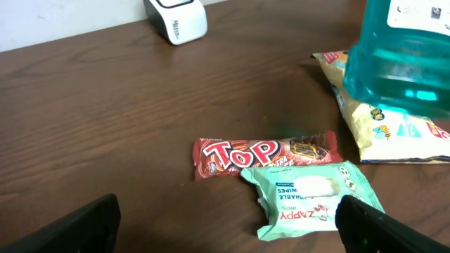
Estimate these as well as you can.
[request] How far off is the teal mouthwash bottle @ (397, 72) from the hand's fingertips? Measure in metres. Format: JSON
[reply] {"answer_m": 0.116}
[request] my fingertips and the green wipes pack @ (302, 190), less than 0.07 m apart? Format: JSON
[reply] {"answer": false}
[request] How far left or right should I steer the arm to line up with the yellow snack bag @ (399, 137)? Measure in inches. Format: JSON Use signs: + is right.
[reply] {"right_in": 7.3}
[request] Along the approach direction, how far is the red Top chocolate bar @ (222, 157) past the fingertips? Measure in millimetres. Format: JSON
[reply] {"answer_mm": 146}
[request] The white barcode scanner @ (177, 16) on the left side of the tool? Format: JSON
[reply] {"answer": true}
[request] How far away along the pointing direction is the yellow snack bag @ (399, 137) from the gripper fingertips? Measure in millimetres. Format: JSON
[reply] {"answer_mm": 143}
